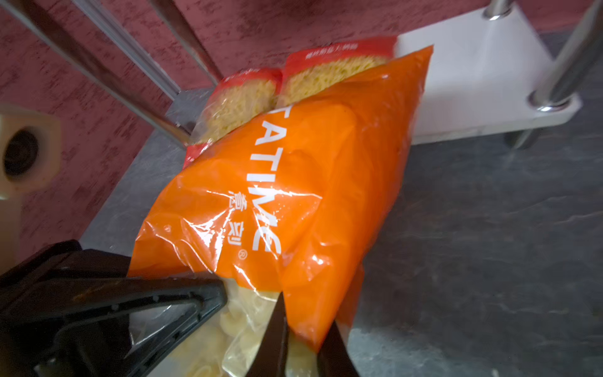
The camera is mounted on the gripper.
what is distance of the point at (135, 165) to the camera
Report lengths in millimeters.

About 622 mm.

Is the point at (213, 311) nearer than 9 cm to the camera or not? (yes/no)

no

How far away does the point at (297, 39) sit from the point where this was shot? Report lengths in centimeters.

Approximately 49.2 cm.

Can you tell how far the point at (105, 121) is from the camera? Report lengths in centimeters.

The depth is 62.8 cm.

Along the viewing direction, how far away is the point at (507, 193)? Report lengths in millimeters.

I'd say 247 mm.

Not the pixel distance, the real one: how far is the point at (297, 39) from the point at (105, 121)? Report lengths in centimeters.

About 60.2 cm.

